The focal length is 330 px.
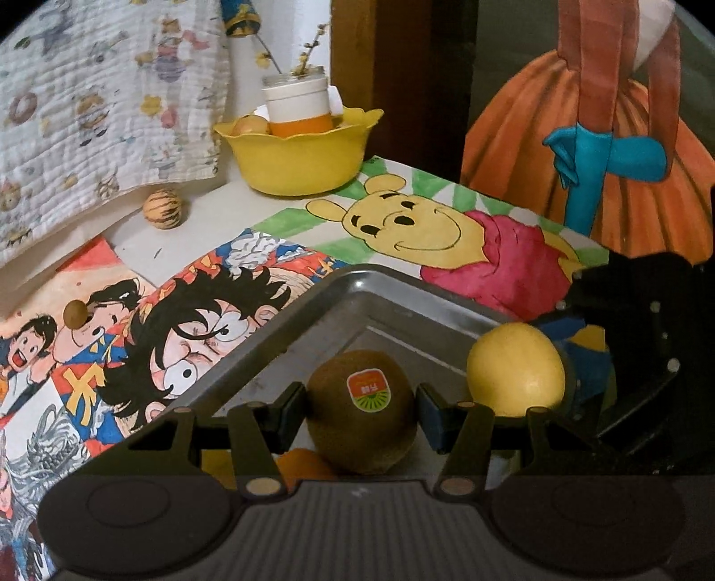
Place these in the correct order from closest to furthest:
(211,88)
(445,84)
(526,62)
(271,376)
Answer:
(271,376)
(211,88)
(526,62)
(445,84)

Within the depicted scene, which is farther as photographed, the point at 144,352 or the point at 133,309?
the point at 133,309

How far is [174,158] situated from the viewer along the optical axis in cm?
33.0

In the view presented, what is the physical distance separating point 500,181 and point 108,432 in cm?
73.4

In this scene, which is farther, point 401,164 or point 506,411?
point 401,164

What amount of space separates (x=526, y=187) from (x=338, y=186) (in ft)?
1.36

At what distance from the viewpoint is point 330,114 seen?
366 millimetres

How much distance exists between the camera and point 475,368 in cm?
17.4

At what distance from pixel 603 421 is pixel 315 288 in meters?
0.22

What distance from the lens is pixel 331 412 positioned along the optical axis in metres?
0.14

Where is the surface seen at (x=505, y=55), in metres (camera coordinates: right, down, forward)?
(0.267, -0.470, 0.432)

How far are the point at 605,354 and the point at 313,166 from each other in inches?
13.77

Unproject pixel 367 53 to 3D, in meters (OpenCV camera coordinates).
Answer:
(0.009, -0.385, 0.390)

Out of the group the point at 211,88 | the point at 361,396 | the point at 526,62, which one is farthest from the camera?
the point at 526,62

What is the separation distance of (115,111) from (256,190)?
219 mm

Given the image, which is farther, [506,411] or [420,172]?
[420,172]

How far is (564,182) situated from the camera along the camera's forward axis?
0.52m

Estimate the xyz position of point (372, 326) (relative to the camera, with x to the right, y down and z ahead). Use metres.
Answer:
(0.008, 0.013, 0.246)

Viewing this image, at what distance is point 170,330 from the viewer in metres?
0.24

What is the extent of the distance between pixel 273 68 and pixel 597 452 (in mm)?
579

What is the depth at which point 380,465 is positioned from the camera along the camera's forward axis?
144 mm

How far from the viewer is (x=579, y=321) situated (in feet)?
0.54

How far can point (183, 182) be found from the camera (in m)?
0.36
